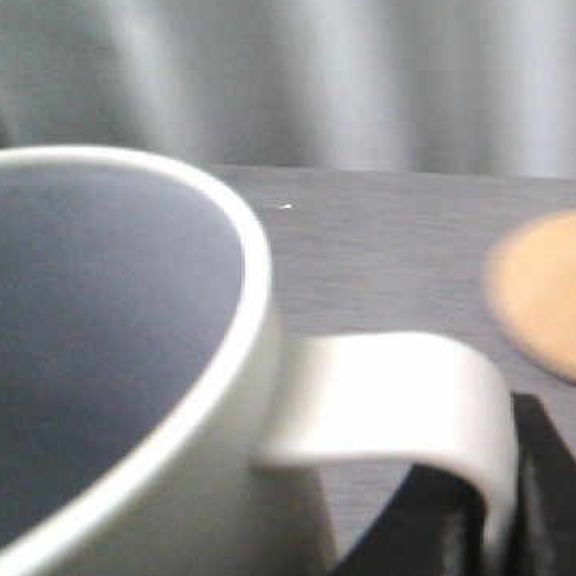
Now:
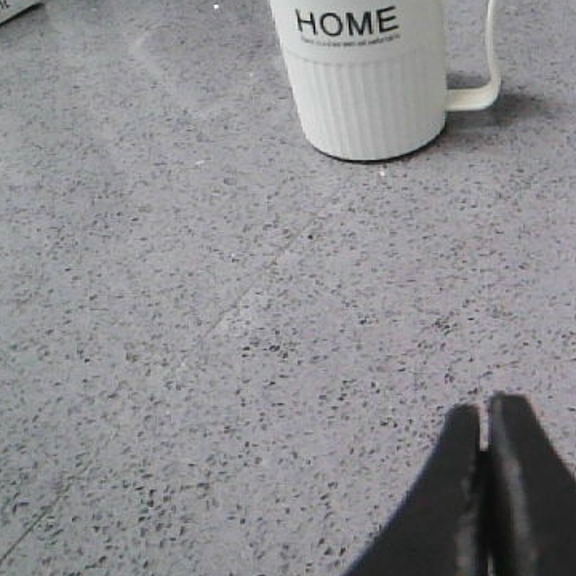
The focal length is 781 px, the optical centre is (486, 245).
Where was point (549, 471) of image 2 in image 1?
on the gripper
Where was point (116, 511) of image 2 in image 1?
out of view
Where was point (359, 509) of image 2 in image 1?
out of view
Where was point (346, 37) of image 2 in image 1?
out of view
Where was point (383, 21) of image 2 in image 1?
out of view
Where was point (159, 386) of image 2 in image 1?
out of view
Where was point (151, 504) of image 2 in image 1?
out of view
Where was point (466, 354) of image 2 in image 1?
out of view
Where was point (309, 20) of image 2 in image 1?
out of view
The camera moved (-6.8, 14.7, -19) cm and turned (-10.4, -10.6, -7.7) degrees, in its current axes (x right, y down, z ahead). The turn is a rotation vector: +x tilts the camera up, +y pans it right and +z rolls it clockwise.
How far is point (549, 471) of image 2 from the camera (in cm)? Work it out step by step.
Same point in image 1: it moves with the camera, so can't triangulate
Estimated depth ≈ 9.2 cm
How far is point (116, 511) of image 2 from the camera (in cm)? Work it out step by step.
Same point in image 1: out of view, so can't triangulate
Estimated depth ≈ 23.9 cm
